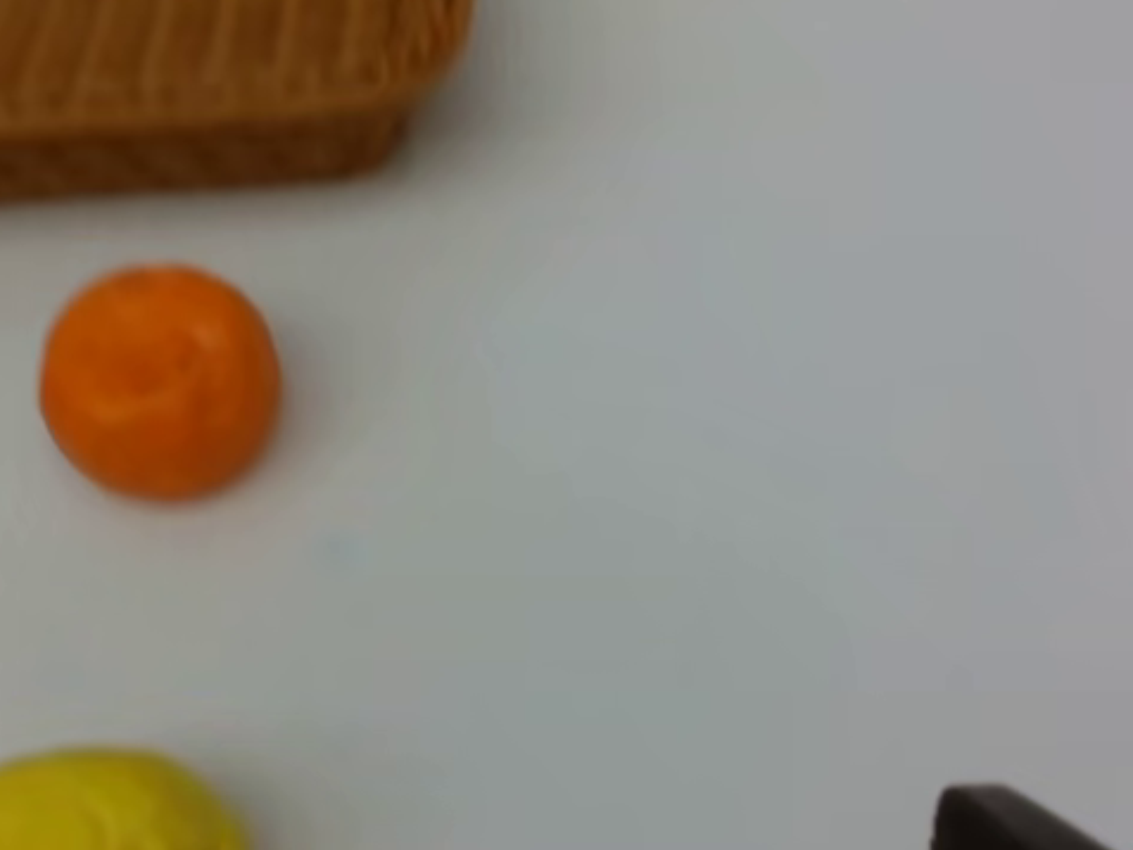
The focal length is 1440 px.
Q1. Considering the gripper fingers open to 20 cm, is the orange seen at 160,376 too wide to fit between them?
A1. No.

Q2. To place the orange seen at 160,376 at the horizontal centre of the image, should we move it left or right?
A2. Right.

